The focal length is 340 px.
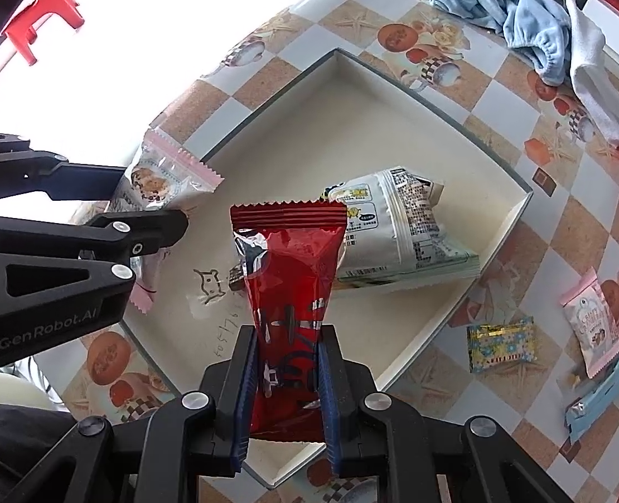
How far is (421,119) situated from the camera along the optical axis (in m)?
0.26

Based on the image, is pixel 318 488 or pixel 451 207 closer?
pixel 318 488

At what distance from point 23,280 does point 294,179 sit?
0.731 ft

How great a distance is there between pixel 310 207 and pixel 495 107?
27.6cm

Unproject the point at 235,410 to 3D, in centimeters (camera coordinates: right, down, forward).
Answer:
(-1.7, 3.8, 7.5)

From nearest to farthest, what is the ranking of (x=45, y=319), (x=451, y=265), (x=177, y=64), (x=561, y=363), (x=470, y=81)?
(x=45, y=319)
(x=451, y=265)
(x=561, y=363)
(x=470, y=81)
(x=177, y=64)

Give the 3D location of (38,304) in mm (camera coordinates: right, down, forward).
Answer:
(-64, 13, 63)

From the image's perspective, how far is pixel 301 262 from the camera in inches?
4.49

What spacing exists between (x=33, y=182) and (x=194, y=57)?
3.891ft

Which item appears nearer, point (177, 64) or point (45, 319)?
point (45, 319)

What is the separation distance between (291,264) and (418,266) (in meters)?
0.11

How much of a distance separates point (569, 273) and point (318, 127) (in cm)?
25.7

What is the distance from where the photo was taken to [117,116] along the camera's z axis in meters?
1.02

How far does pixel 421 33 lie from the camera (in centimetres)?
31.0

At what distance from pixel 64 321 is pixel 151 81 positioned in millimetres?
1266

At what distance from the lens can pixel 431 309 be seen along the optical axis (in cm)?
23.9

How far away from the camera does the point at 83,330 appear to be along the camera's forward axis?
0.08 meters

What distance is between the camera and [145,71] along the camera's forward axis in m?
1.06

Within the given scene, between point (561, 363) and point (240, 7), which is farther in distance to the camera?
point (240, 7)

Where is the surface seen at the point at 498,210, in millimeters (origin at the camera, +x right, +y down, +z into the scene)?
(158, -33, 254)

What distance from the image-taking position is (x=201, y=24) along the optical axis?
1103mm

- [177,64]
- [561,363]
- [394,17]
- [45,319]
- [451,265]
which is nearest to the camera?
[45,319]

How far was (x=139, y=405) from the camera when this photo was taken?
23.6 cm
